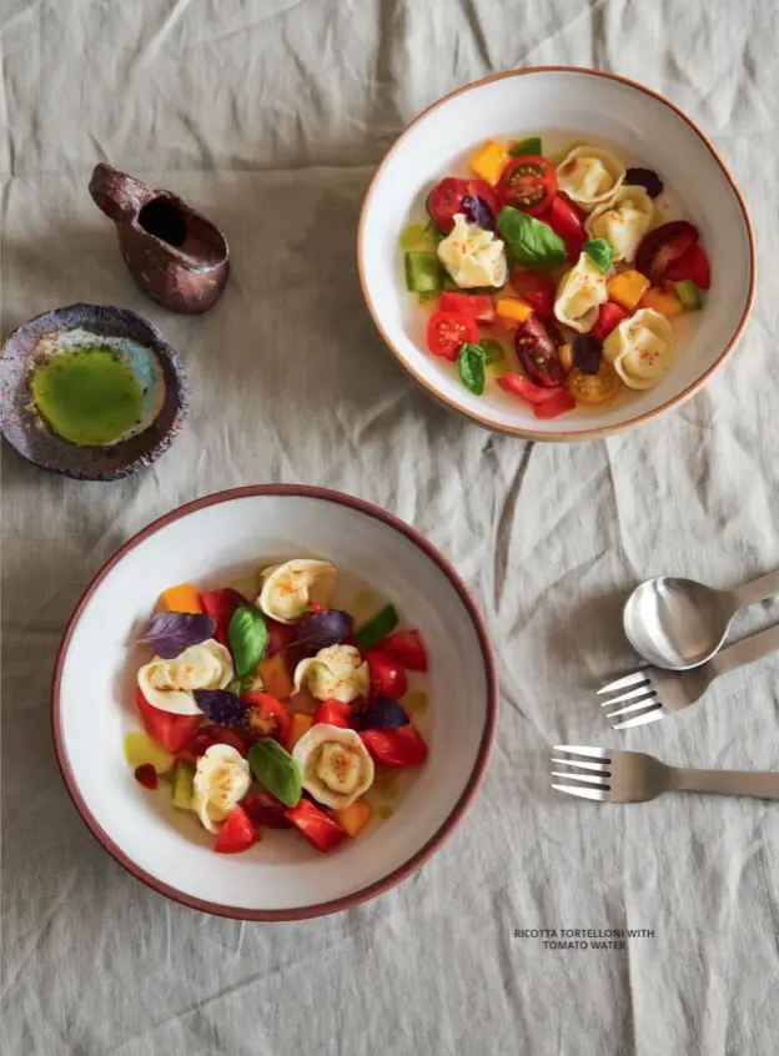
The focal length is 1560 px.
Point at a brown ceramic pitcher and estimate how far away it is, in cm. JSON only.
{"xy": [164, 241], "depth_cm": 78.0}
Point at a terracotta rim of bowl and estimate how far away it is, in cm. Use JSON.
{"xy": [452, 814], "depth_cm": 70.7}
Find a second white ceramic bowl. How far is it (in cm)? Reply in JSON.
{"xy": [586, 119], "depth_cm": 81.4}
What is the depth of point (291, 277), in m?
0.81
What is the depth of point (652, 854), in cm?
75.6
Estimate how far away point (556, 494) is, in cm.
78.9
